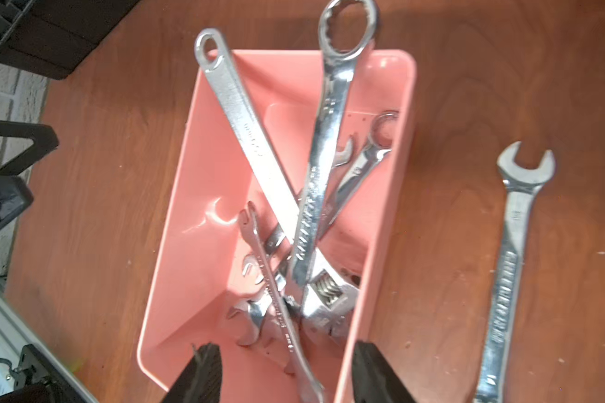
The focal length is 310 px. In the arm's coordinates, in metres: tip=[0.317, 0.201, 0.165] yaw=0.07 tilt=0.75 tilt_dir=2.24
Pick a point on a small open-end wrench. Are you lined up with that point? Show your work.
Small open-end wrench: pixel (310, 392)
Where the gripper would land, going straight down: (362, 311)
Offset right in the picture: about -0.048 m
Offset up in the picture: about -0.062 m
Picture right, in the arm's axes = (cos(yaw), sin(yaw)) = (cos(0.07), sin(0.07)) = (0.998, 0.070)
Picture up, in the arm's axes = (-sin(yaw), cos(yaw)) = (-0.070, 0.998)
Move = offset right * picture right + offset up * picture up = -0.048 * (0.998, 0.070) + (-0.062) * (-0.070, 0.998) = (-0.044, -0.065) m
Target = tip + move = (0.317, 0.201) + (-0.044, -0.065) = (0.273, 0.136) m
Distance to move = sqrt((-0.044)^2 + (-0.065)^2) = 0.078 m
Lined up (within 0.02 m)? 0.078 >= 0.02, so no
